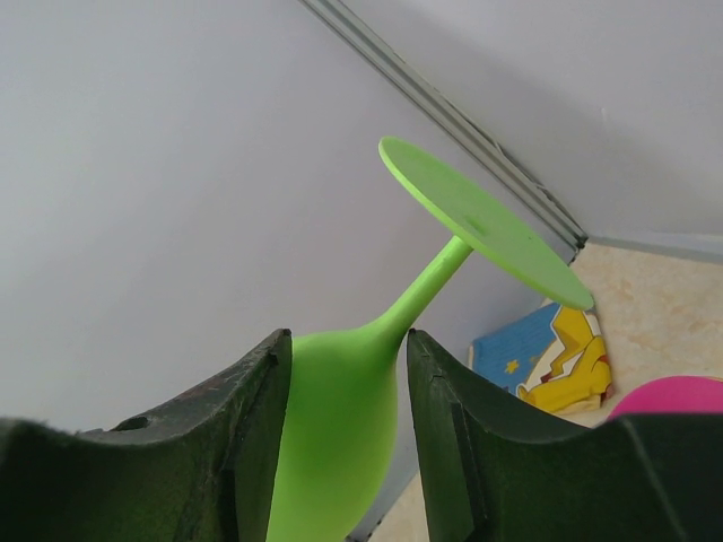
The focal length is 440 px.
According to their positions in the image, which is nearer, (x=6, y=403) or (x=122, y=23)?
(x=122, y=23)

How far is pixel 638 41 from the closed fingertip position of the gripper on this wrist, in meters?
0.422

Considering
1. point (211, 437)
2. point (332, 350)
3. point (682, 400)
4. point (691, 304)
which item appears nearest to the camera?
point (211, 437)

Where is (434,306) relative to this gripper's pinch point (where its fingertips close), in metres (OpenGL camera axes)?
(0.138, -0.039, -0.665)

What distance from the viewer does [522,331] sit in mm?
762

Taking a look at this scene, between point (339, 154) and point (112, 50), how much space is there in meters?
0.350

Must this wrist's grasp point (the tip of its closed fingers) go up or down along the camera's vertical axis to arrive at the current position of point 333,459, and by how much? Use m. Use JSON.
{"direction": "down", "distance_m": 0.038}

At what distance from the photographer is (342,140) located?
0.712 metres

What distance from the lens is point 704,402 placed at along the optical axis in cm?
20.9

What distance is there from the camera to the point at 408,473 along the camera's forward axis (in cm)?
83.7

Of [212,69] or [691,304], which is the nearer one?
[691,304]

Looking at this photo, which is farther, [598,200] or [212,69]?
[598,200]

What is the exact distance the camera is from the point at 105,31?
0.605m

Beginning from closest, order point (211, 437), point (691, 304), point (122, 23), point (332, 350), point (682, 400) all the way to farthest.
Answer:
point (211, 437) → point (332, 350) → point (682, 400) → point (691, 304) → point (122, 23)

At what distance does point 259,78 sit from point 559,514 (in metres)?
0.716

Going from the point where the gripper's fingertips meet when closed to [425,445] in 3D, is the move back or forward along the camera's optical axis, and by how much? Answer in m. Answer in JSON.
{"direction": "back", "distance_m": 0.038}

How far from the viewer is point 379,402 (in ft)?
0.473

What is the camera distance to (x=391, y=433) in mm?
155

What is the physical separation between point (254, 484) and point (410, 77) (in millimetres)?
715

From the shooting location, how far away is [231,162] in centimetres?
67.8

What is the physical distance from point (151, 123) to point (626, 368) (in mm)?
745

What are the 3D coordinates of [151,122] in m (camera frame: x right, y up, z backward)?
(-0.306, 0.222, -0.641)

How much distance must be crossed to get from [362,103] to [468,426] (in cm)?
69.9

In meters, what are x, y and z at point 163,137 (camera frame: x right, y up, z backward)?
(-0.292, 0.203, -0.648)

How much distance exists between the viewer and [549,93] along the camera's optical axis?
54.2 centimetres

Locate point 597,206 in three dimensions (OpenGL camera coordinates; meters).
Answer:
(0.387, 0.113, -0.722)

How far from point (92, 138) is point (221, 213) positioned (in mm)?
206
